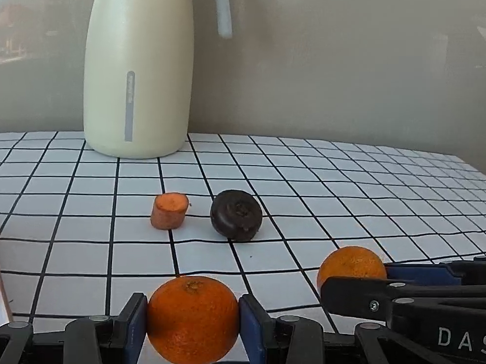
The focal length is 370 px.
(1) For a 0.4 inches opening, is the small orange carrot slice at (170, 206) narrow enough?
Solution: No
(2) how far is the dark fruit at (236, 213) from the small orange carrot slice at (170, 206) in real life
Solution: About 2.0 inches apart.
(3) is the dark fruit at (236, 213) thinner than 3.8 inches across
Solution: Yes
